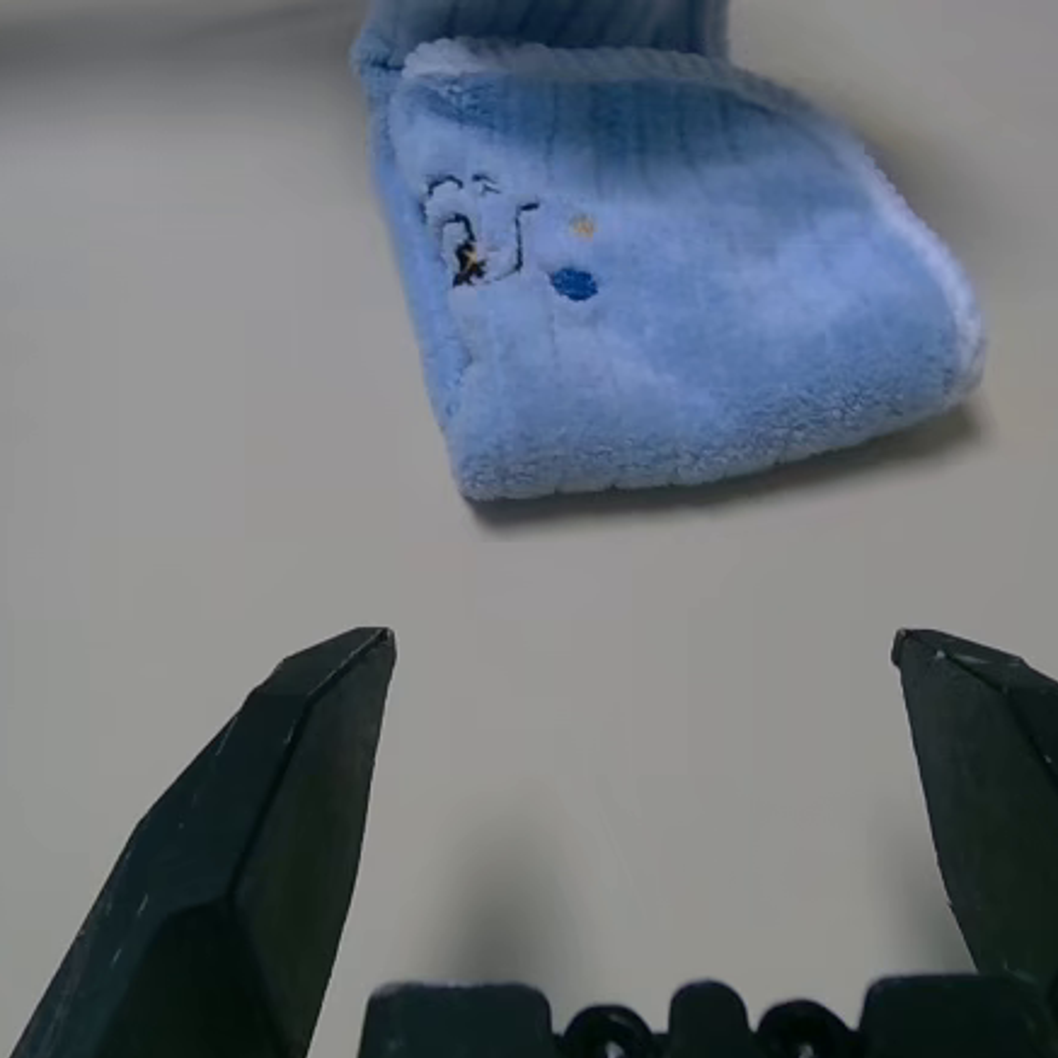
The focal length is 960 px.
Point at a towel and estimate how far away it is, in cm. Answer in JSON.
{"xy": [669, 279], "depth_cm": 21.7}
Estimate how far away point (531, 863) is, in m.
0.161
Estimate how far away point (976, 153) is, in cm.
29.5
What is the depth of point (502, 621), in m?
0.189
